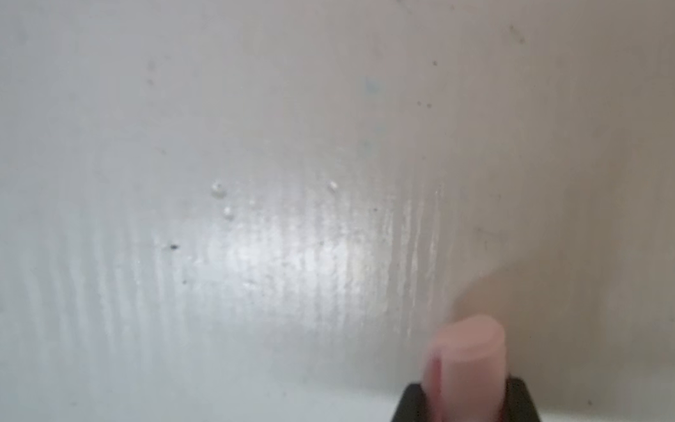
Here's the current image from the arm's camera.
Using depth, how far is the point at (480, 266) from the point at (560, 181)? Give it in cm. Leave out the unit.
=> 2.5
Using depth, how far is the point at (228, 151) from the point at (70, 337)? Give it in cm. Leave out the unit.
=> 6.1
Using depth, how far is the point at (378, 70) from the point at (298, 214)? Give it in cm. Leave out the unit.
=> 3.4
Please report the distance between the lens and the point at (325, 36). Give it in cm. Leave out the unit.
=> 8.2
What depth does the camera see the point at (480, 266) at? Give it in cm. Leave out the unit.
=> 9.0
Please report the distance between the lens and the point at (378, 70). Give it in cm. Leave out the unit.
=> 8.1
